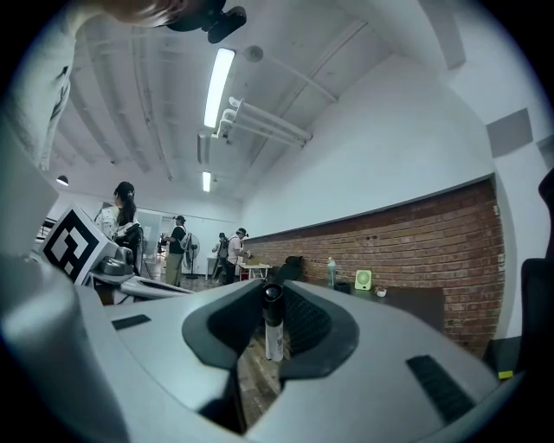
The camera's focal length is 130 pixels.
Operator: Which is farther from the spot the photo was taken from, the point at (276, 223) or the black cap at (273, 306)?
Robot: the point at (276, 223)
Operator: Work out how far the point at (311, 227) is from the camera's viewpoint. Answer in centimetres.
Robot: 189.6 cm
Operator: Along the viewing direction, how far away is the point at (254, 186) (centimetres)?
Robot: 439.2 cm
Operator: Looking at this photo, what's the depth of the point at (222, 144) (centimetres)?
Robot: 211.3 cm
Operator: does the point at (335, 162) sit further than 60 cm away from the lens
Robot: yes
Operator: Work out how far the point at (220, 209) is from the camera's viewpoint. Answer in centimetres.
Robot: 501.7 cm
